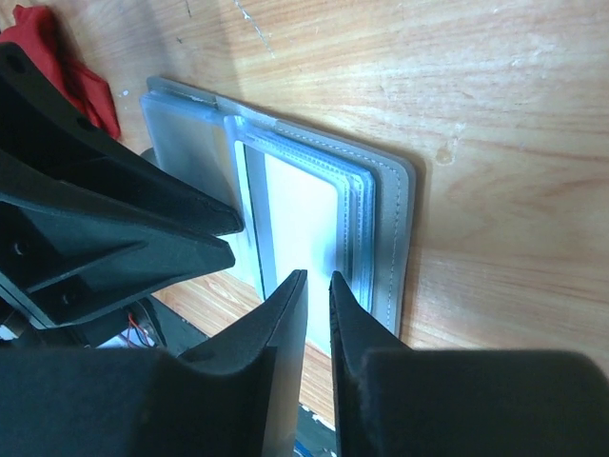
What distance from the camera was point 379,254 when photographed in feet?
0.453

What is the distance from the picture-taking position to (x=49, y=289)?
176 millimetres

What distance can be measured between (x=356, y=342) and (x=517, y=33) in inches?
2.87

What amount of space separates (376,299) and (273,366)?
0.259 ft

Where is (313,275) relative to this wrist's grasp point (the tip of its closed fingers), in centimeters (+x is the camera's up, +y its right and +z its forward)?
(0.0, 0.0, 1.9)

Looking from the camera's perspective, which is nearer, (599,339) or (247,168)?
(599,339)

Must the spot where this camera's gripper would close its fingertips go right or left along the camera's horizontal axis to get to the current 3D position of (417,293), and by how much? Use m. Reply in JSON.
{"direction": "right", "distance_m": 0.036}

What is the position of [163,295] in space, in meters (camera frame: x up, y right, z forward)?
(-0.068, -0.142, 0.423)

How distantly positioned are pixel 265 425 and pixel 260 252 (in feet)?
0.407

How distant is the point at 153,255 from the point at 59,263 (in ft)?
0.121

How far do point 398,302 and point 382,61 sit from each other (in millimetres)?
80

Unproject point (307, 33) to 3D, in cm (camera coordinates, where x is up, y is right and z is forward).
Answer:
(6.0, 0.1, 12.6)

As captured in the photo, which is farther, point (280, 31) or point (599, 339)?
point (280, 31)

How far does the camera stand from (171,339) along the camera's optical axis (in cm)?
47.7

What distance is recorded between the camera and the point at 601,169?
83 mm

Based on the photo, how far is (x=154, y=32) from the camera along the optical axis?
0.194 m

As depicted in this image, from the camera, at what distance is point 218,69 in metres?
0.169

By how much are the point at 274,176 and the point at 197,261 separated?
53 millimetres

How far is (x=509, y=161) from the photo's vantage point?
97 millimetres

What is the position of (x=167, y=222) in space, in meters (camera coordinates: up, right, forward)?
(0.003, -0.055, 0.171)

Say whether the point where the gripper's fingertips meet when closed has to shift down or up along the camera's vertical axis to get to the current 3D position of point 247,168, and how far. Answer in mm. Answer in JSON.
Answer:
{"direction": "up", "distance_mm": 43}

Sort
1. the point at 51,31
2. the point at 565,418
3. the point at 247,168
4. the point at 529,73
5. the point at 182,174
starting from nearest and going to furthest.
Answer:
the point at 565,418 < the point at 529,73 < the point at 247,168 < the point at 182,174 < the point at 51,31

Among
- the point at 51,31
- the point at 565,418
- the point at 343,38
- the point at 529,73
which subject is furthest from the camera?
the point at 51,31

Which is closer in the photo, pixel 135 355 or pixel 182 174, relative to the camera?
pixel 135 355

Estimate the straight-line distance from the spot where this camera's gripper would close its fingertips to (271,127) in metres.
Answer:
0.060

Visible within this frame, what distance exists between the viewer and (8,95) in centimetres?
16.4

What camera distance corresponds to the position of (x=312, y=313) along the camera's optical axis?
18.6cm
